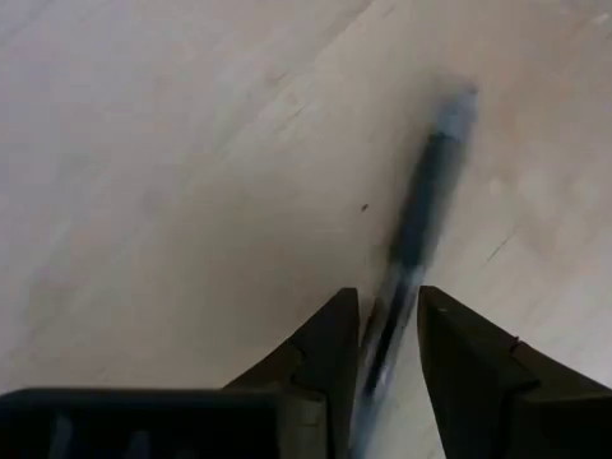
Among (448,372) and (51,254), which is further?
(51,254)

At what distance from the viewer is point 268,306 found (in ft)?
0.336

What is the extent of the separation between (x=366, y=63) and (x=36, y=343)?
10.0cm

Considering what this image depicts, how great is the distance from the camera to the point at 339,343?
0.233ft

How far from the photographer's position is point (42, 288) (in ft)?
0.304

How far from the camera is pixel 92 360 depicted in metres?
0.095

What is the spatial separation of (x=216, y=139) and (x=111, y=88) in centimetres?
2.4

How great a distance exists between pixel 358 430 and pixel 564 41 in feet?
0.414

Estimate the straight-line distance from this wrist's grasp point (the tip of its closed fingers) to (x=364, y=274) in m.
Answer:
0.009

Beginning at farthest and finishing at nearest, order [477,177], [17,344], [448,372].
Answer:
[477,177]
[17,344]
[448,372]

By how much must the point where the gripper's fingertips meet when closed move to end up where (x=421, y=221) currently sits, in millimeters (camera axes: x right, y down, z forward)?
(12, -22, 1)

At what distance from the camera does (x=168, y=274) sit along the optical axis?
98mm

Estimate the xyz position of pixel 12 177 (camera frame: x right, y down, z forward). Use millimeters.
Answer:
(-61, -11, 91)

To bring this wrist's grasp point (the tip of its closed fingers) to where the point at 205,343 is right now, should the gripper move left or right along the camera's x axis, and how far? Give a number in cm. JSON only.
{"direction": "left", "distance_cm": 4.3}

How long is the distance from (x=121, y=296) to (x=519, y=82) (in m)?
0.119

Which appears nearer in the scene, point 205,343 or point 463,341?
point 463,341

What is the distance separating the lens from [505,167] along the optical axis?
0.114m

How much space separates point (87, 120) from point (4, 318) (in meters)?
0.045

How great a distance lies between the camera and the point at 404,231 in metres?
0.109

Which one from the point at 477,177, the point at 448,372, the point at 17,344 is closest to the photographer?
the point at 448,372

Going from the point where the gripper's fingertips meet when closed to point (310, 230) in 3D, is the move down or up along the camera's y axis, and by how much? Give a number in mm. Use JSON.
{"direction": "up", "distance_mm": 20}

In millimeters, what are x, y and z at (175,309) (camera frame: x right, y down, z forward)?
(-30, 19, 98)

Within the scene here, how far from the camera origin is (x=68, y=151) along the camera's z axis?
0.304ft

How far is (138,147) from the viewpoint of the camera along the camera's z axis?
0.095 meters

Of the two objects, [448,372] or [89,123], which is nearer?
[448,372]

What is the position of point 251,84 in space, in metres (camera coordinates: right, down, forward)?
(-0.013, -0.034, 0.100)

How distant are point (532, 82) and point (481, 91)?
1.8cm
